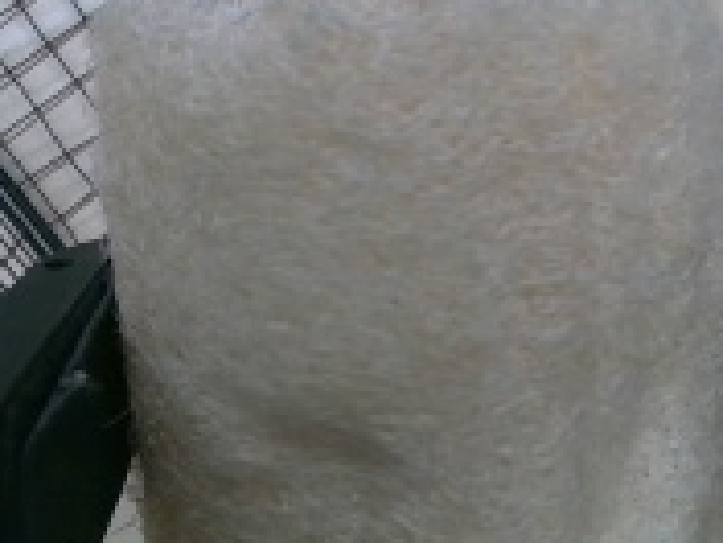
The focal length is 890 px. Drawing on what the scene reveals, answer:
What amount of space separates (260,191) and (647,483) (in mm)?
42

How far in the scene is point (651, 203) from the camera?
0.237 feet

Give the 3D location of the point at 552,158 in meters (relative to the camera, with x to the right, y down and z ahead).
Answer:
(0.014, -0.009, 0.067)

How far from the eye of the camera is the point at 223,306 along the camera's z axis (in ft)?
0.238

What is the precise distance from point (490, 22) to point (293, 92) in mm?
15

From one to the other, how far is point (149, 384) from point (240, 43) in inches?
1.27

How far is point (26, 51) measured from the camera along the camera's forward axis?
0.777 feet

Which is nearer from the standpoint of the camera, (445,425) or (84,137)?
(445,425)

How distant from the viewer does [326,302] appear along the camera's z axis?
0.070 meters

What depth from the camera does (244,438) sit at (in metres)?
0.075

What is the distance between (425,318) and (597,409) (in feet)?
0.057

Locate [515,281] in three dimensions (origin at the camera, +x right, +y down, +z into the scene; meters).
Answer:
(0.012, 0.001, 0.069)

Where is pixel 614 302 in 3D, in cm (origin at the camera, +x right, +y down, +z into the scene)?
(2.0, 0.2, 7.3)

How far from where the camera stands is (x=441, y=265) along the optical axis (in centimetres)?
6.8

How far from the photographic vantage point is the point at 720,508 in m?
0.084

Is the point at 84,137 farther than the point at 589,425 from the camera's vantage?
Yes

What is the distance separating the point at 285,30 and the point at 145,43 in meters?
0.013

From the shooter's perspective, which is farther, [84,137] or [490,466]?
[84,137]

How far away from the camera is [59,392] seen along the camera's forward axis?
7.4 centimetres

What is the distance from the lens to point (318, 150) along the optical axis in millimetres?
66
